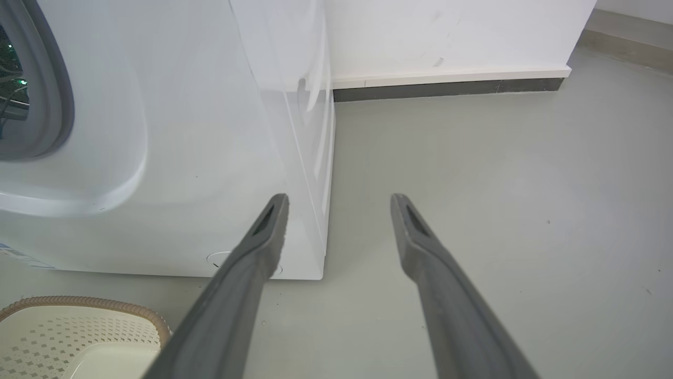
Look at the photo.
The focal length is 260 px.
Give an estimate of the distance between the point at (223, 19) and the point at (65, 283).
1: 68.1 cm
2: 110.6 cm
1
What depth does the camera see the point at (223, 19) at?
1: 21.1 cm
2: 14.0 cm
3: 9.3 cm
4: 6.1 cm
2
whether the point at (77, 173) is farther from the viewer than the point at (582, 176)
1: No
2: Yes
1
Check which of the point at (456, 225) and the point at (181, 68) is farther from the camera.
1: the point at (456, 225)
2: the point at (181, 68)
1
Does the gap between the lens and the point at (266, 337) exceed 20 cm?
1: Yes
2: No
1
